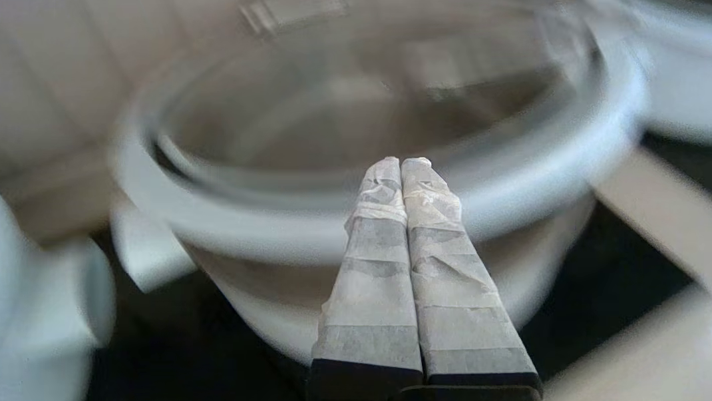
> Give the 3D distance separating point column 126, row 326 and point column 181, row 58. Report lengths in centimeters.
About 27.6 centimeters.
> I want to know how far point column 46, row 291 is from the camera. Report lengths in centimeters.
About 30.1 centimeters.
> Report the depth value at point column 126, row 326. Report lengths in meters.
About 0.377 meters.
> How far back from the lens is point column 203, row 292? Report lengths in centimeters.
About 39.0 centimeters.
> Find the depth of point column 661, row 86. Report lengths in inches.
About 15.9 inches.
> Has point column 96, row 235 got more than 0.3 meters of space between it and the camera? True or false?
True.
